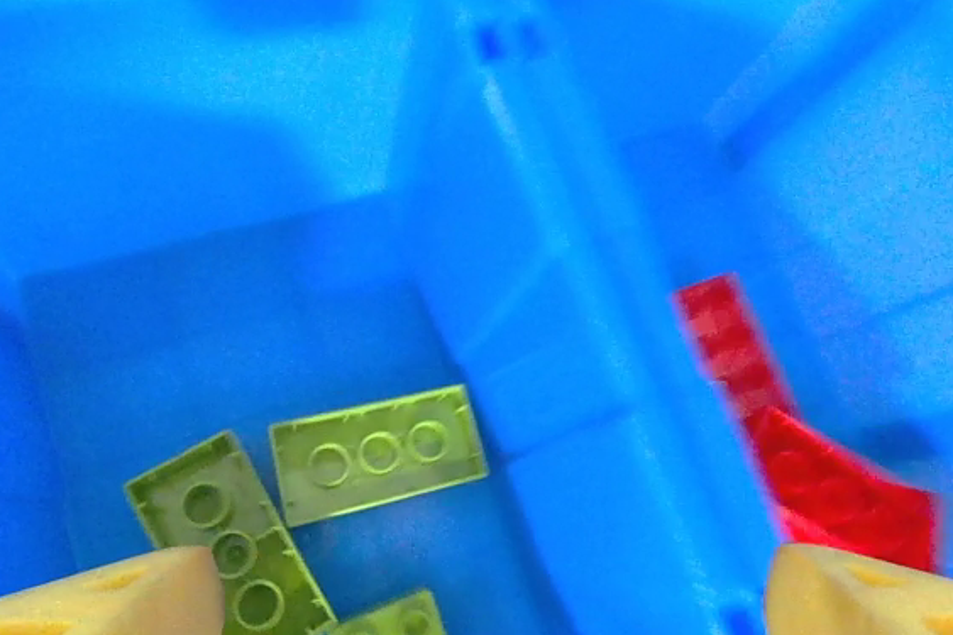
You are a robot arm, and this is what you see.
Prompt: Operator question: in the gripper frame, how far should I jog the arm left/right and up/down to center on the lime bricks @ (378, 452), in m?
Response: Left: 0.035 m, then down: 0.057 m.

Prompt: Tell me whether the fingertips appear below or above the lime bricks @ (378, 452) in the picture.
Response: Below.

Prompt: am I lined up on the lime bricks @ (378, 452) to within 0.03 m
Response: No.

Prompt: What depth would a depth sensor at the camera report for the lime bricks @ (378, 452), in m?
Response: Roughly 0.215 m.

